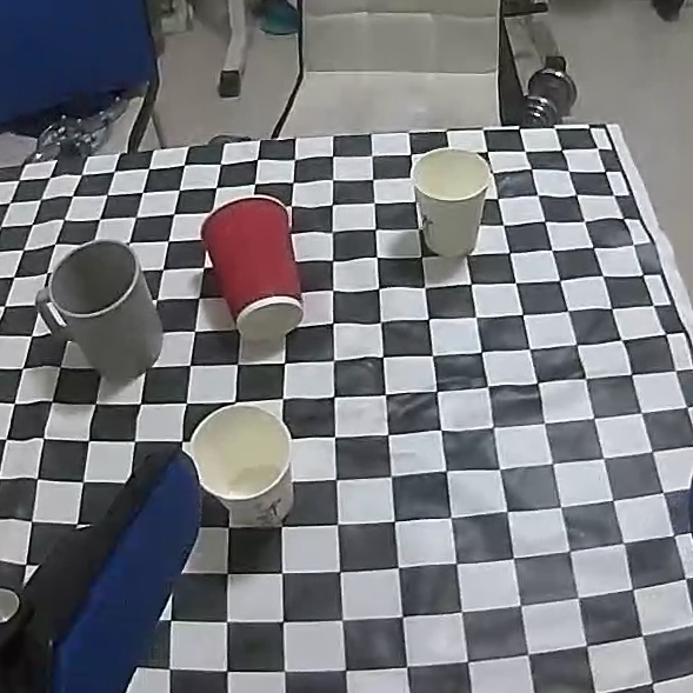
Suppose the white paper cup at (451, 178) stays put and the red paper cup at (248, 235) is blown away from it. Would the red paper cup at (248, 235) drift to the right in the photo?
No
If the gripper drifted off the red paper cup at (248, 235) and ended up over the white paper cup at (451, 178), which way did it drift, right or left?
Right
